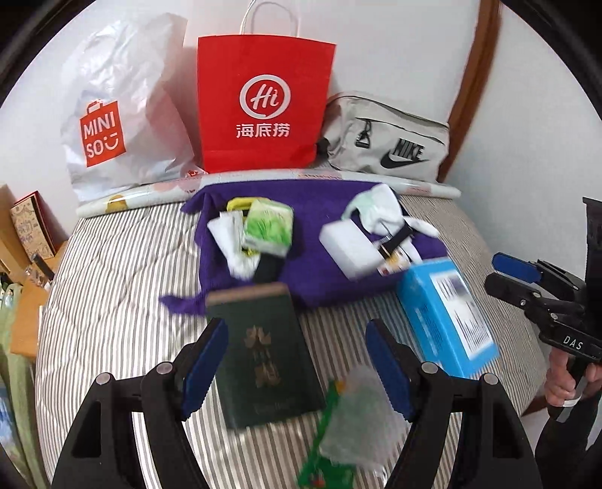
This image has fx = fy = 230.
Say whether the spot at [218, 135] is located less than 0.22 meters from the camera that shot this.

no

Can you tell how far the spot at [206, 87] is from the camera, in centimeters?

27.2 centimeters from the camera.

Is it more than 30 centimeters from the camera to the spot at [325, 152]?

yes

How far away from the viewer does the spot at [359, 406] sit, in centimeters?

I'd estimate 20.0 centimeters.

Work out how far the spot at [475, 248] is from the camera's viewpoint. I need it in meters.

Maybe 0.412 meters.

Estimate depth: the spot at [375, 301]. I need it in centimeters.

28.9 centimeters, roughly.

